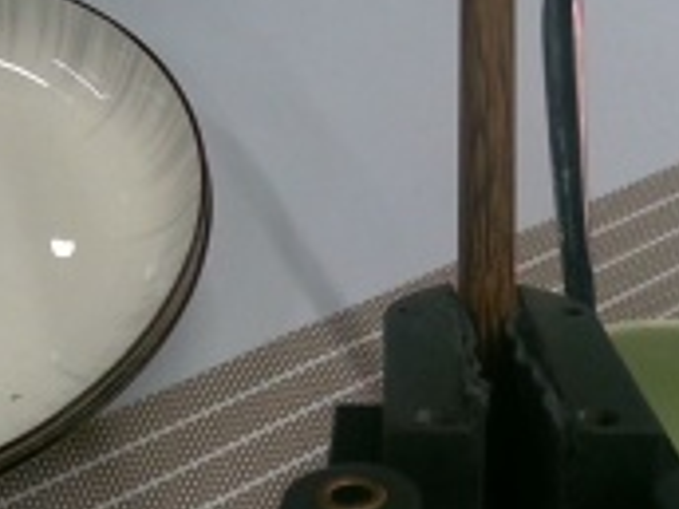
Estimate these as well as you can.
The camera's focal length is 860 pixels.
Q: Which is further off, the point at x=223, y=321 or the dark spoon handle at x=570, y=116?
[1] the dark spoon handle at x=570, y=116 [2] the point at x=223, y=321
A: 2
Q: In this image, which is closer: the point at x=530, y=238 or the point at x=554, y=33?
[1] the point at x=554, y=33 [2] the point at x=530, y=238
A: 1
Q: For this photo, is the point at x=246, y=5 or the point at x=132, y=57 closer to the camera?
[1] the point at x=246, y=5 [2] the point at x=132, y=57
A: 2
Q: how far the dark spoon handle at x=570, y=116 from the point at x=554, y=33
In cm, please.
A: 1.7 cm.
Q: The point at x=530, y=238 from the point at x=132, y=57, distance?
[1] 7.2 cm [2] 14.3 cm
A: 2
